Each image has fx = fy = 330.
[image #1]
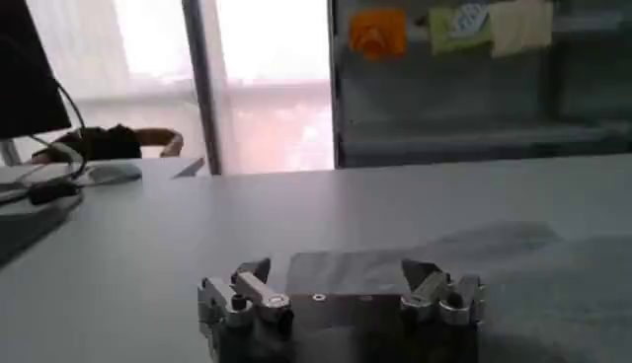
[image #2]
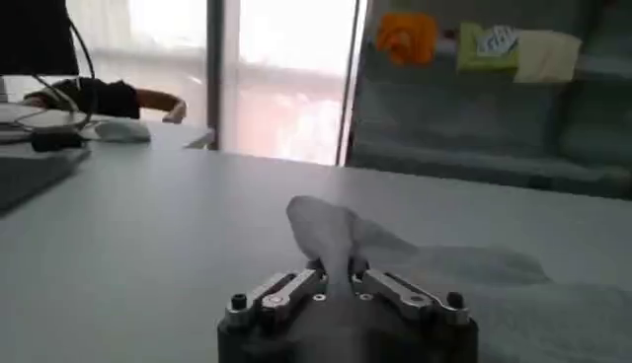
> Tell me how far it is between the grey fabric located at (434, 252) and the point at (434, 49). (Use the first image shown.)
0.91 m.
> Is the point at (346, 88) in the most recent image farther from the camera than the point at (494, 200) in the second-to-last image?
Yes.
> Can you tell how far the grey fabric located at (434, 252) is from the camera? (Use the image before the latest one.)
0.33 m.
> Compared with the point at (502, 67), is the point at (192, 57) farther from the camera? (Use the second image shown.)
Yes.
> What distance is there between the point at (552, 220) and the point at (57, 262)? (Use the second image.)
0.62 m.
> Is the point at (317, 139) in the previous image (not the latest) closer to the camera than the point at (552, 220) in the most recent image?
No.
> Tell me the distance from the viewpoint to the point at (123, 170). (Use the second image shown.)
0.49 m.
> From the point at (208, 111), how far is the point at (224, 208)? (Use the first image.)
1.41 m.
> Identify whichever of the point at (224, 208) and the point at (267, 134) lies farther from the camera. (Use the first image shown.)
The point at (267, 134).
